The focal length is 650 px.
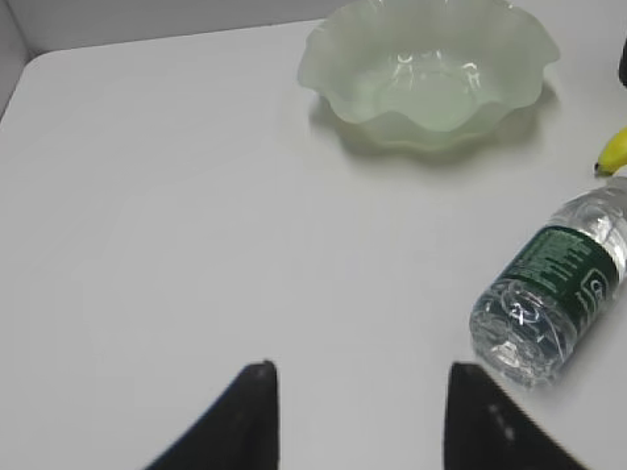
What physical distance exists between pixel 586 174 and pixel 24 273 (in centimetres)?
43.3

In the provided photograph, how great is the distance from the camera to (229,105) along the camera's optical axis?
61.2 cm

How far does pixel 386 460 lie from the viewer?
362 mm

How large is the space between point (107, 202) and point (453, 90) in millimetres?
318

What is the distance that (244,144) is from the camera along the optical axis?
57.0cm

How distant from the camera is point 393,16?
0.602 metres

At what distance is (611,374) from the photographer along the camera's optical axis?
1.250ft

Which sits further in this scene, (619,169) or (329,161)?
(329,161)

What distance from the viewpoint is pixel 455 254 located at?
457 mm

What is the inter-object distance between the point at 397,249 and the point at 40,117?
0.378m

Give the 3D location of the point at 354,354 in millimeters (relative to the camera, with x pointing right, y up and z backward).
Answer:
(26, -76, -412)

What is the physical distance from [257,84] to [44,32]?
24.9 centimetres

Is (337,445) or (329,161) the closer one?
(337,445)

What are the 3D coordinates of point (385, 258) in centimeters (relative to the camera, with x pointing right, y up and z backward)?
(5.2, -1.7, -46.2)

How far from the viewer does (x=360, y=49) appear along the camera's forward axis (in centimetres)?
60.5

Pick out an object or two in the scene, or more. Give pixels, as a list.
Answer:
- water bottle (560, 277)

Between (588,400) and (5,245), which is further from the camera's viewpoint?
(5,245)

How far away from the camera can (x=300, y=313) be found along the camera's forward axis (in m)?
0.438
